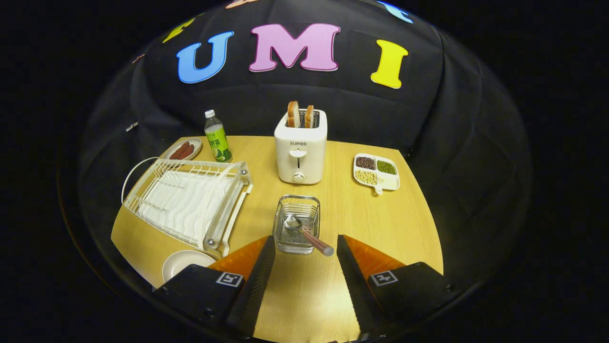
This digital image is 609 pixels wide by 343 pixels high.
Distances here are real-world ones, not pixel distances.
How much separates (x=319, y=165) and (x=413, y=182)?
33.4 centimetres

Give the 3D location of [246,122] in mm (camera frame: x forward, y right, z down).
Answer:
(631, -287, -291)

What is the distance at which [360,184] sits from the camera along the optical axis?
428mm

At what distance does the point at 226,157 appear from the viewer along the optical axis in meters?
0.461

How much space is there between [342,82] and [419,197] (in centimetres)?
56.1

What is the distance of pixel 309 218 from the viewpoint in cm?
31.4

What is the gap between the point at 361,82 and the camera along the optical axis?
500 millimetres

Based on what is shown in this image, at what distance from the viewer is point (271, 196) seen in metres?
0.388

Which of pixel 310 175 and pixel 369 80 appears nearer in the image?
pixel 310 175

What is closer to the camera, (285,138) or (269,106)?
(285,138)

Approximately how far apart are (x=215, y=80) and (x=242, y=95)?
0.172m

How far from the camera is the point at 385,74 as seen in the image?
457mm

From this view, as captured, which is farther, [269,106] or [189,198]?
[269,106]

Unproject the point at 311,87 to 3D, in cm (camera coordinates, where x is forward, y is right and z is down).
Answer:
(52.5, 1.2, -41.0)

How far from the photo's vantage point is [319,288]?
216 millimetres

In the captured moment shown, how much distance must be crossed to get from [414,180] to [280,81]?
2.139 ft

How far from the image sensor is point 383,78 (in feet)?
1.559

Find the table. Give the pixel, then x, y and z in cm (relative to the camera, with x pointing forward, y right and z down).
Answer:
(380, 219), at (34.2, 17.6, 11.7)
